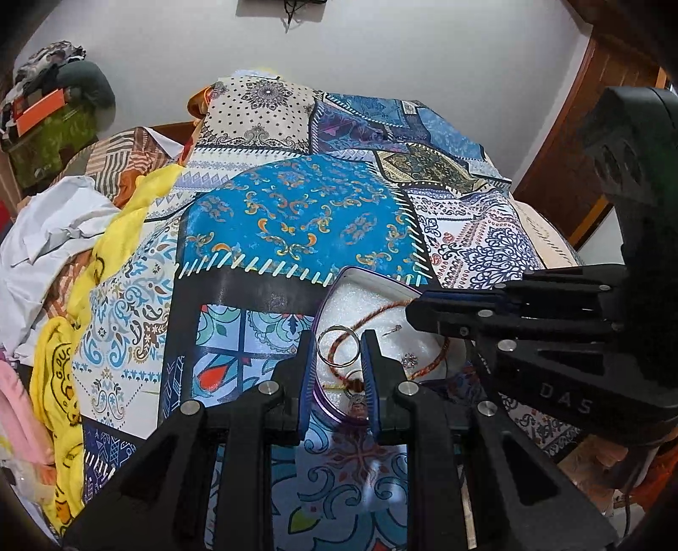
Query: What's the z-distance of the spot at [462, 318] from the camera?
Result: Around 0.112 metres.
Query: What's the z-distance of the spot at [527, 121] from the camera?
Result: Around 1.367 metres.
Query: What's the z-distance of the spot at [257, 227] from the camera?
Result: Around 0.198 metres.
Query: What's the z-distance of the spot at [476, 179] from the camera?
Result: Around 0.437 metres.
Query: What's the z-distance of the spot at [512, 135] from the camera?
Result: Around 1.489 metres.
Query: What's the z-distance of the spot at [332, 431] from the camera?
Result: Around 0.130 metres.
